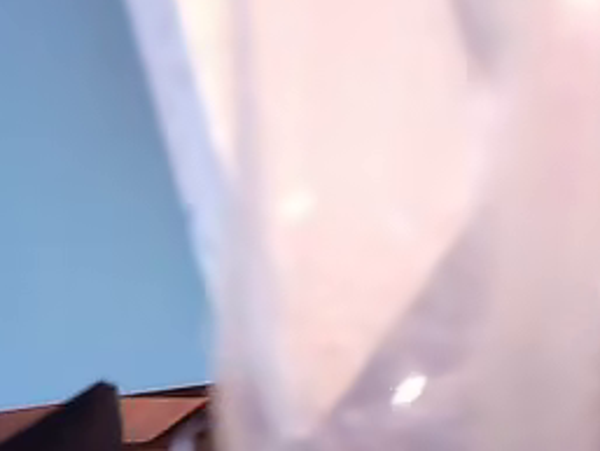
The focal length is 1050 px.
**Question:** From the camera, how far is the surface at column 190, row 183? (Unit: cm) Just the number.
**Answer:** 37.4

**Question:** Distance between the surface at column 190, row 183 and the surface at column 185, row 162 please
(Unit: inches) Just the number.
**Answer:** 0.3

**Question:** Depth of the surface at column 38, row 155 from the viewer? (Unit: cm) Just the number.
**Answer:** 39.6

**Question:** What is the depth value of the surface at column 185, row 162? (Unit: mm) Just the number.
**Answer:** 372

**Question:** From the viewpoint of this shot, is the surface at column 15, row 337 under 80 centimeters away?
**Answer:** yes

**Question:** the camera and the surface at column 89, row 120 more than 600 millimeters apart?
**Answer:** no

